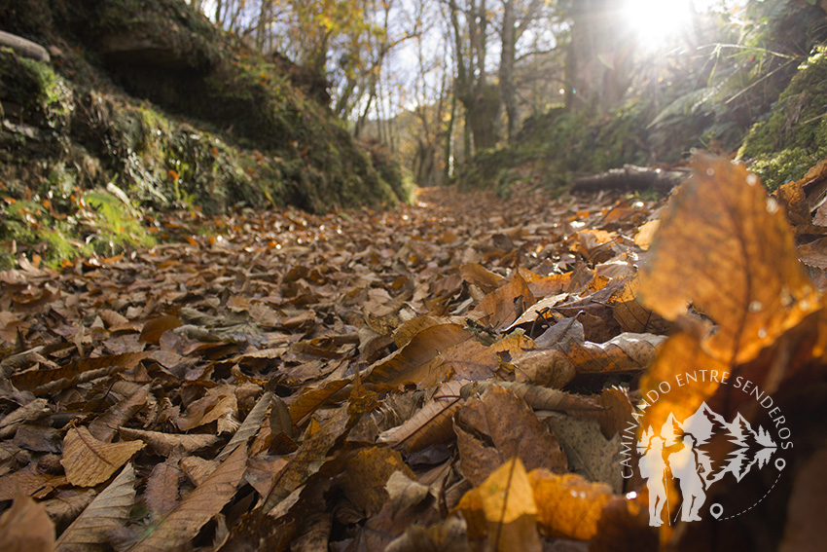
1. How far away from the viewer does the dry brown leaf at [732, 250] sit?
about 174 mm
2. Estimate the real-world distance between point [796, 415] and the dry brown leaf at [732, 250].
about 74 mm
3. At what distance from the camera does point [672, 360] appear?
about 177 mm
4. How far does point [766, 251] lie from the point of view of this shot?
about 174 mm
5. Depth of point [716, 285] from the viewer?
about 176 mm
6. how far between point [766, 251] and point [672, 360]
about 51 mm
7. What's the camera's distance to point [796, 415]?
about 189 mm
